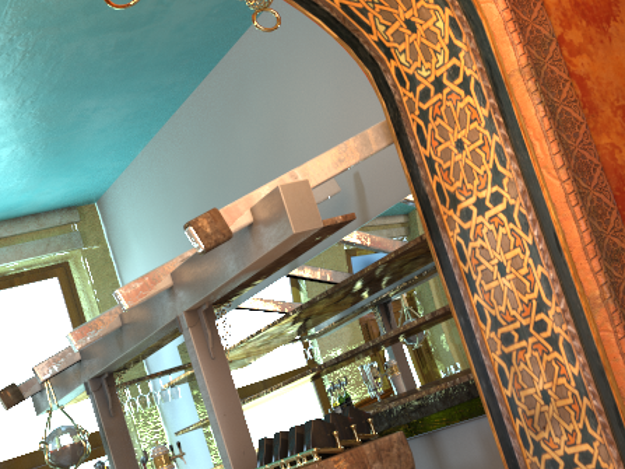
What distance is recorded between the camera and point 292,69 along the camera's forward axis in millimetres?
8729

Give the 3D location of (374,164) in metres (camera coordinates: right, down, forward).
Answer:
(0.41, -0.47, 8.03)

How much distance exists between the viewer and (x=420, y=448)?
826 cm

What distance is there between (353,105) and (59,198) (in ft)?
16.6

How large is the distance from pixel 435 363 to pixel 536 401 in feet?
5.86

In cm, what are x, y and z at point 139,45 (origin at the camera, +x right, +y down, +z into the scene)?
(-125, -136, 885)

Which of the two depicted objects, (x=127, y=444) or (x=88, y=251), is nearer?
(x=127, y=444)

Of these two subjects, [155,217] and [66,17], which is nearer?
[66,17]

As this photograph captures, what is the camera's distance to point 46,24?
7980mm

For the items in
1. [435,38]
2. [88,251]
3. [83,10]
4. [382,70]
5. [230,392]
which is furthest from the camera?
[88,251]

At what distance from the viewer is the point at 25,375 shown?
1232 centimetres

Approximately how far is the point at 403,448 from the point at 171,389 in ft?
16.5

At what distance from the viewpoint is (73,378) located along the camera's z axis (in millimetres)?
9605

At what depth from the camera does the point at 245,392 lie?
1050 cm

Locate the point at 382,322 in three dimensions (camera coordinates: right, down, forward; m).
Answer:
(0.50, 0.61, 8.24)

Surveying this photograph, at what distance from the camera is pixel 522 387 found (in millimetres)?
6085

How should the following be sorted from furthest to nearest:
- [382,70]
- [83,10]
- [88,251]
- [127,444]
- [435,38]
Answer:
[88,251] > [127,444] > [83,10] > [382,70] > [435,38]

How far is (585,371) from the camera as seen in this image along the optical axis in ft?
18.4

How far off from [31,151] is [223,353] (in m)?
3.92

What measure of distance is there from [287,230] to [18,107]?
407 cm

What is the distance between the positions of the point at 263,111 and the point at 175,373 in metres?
3.70

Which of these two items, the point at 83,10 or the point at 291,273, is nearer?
the point at 83,10

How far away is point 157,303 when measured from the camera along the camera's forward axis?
25.3 ft
